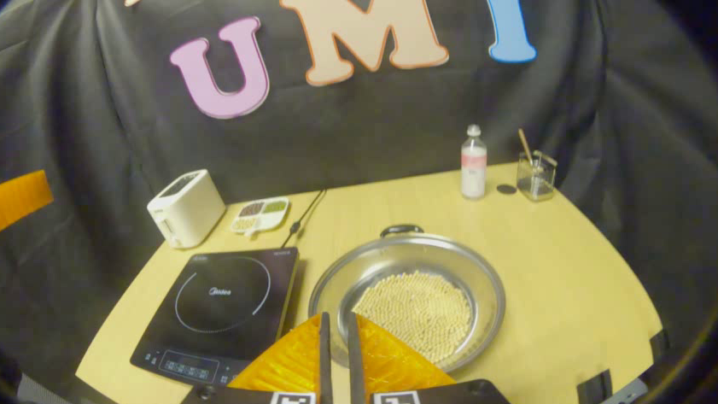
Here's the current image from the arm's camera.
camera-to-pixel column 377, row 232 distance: 60cm
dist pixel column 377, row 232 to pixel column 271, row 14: 66cm
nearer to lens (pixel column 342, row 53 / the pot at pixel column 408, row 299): the pot at pixel column 408, row 299
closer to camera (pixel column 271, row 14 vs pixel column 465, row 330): pixel column 465, row 330
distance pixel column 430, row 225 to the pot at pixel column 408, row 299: 22cm
